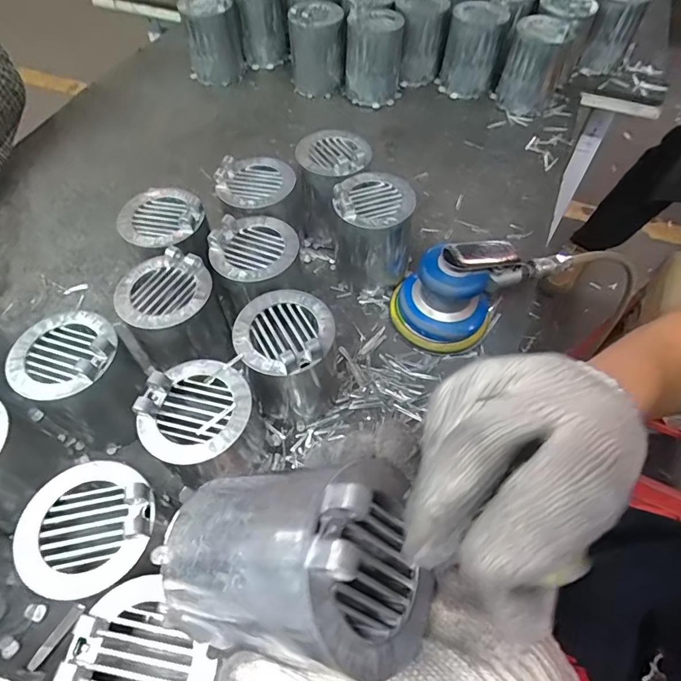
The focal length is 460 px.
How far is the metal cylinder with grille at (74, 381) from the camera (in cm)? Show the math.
Opposite edges: (10, 345), (136, 438)
Real size ≈ 14.5 cm
Apparent size = √((136 − 10)² + (438 − 345)²) = 157 px
Depth = focal length × real size ÷ apparent size = 460 × 14.5 ÷ 157 = 42.5 cm
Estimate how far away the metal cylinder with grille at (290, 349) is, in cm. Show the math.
Opposite edges: (284, 289), (284, 421)
Real size ≈ 12.6 cm
Apparent size = 421 − 289 = 132 px
Depth = focal length × real size ÷ apparent size = 460 × 12.6 ÷ 132 = 43.9 cm
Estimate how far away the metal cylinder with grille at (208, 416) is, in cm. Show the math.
Opposite edges: (137, 438), (257, 408)
Real size ≈ 10.5 cm
Apparent size = √((257 − 137)² + (438 − 408)²) = 124 px
Depth = focal length × real size ÷ apparent size = 460 × 10.5 ÷ 124 = 39.0 cm
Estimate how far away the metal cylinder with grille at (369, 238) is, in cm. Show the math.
Opposite edges: (373, 172), (373, 291)
Real size ≈ 13.7 cm
Apparent size = 291 − 172 = 119 px
Depth = focal length × real size ÷ apparent size = 460 × 13.7 ÷ 119 = 53.0 cm
